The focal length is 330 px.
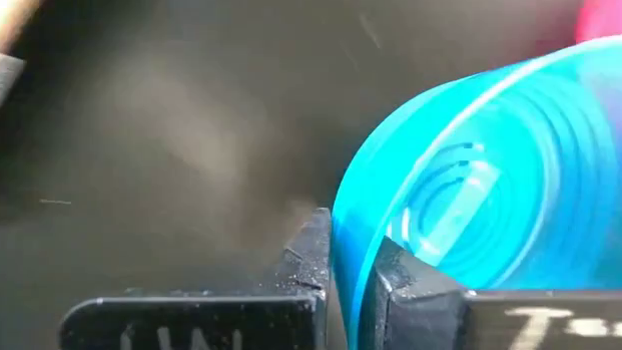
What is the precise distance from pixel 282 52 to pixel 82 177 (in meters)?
0.14

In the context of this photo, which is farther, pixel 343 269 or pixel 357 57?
pixel 357 57

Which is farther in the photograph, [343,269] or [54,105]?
[54,105]

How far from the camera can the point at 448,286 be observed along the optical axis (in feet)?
0.20

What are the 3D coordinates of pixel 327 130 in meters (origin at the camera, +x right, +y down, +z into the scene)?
(0.009, -0.024, 0.177)

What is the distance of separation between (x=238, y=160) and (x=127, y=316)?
0.488ft

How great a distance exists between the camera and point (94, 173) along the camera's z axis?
0.19m

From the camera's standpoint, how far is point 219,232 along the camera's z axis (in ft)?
0.60

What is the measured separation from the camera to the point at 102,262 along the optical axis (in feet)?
0.62

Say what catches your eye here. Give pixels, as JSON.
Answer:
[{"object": "small cyan plastic bowl", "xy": [492, 202]}]

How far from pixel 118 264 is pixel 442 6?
9.06 inches

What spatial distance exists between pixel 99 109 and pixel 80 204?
5.6cm

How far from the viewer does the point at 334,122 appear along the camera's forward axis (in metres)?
0.18

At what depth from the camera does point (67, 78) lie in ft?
0.60

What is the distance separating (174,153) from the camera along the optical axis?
0.18 m

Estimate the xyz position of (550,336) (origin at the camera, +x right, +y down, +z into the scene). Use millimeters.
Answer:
(28, 19, 37)

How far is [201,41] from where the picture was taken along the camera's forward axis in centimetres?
18.0
